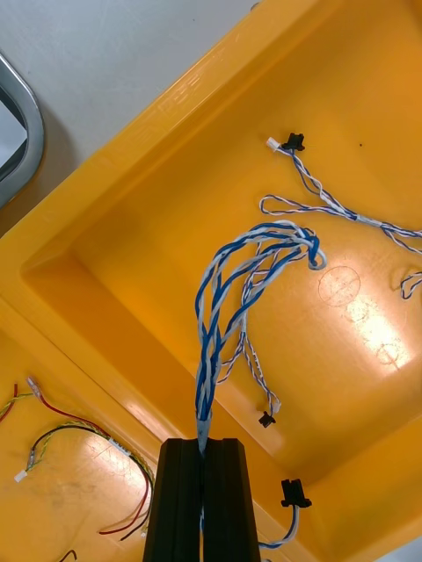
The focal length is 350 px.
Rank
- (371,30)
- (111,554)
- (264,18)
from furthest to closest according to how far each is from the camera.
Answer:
(111,554) > (371,30) > (264,18)

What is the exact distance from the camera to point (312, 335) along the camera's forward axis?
27.3 centimetres

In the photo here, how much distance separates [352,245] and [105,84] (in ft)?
0.66

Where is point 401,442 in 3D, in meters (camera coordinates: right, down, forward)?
(0.172, 0.140, 0.298)

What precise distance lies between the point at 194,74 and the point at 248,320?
6.69 inches

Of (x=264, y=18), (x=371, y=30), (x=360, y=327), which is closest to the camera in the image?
(x=264, y=18)

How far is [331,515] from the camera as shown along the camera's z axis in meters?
0.29

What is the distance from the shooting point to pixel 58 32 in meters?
0.21

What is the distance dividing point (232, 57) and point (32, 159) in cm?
12.2

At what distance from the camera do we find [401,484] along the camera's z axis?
27.4 cm

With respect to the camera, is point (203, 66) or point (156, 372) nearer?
point (203, 66)

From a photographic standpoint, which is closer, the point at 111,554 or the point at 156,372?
the point at 156,372

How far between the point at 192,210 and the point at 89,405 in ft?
0.47

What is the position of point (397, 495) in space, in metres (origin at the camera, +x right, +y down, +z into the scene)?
(0.153, 0.170, 0.270)

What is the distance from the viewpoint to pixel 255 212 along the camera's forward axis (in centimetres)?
24.2

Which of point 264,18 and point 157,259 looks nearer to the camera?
point 264,18

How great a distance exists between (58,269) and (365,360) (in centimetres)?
24.4

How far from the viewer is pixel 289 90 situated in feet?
0.72

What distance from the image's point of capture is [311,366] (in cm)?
28.2

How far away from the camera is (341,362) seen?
0.28 metres

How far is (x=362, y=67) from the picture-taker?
0.710 feet

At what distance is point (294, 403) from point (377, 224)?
0.16m

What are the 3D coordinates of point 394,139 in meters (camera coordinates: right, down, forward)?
(0.128, -0.095, 0.230)
